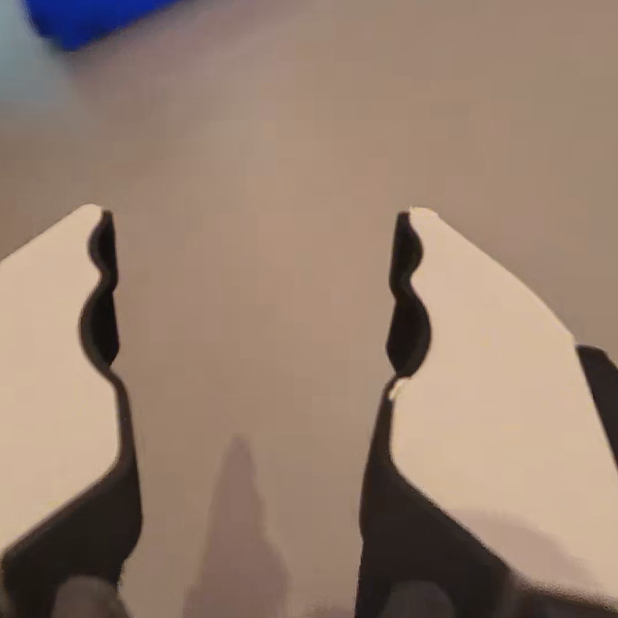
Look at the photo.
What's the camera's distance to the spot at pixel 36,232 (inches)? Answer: 18.7in
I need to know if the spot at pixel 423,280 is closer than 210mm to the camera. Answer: yes
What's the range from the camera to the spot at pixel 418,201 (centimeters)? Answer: 41.1cm
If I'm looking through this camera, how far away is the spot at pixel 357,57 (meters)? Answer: 0.503m
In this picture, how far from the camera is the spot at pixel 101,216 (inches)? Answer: 4.5in
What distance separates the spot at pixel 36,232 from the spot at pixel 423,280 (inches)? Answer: 17.3in
